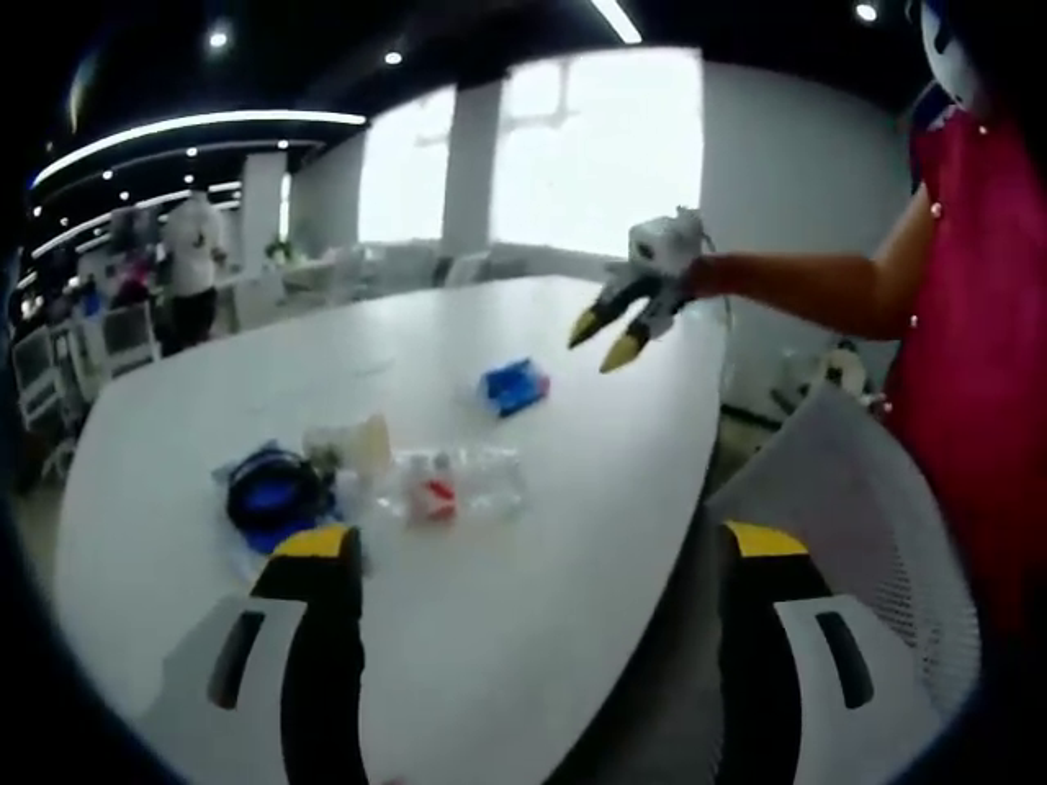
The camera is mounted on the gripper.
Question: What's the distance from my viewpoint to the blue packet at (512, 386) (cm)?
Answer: 53.5 cm

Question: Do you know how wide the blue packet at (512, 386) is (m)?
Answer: 0.076 m

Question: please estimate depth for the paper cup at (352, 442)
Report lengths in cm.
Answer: 30.3 cm

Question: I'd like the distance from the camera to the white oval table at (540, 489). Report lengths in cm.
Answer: 35.2 cm

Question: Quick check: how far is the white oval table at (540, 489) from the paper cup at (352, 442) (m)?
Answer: 0.198 m

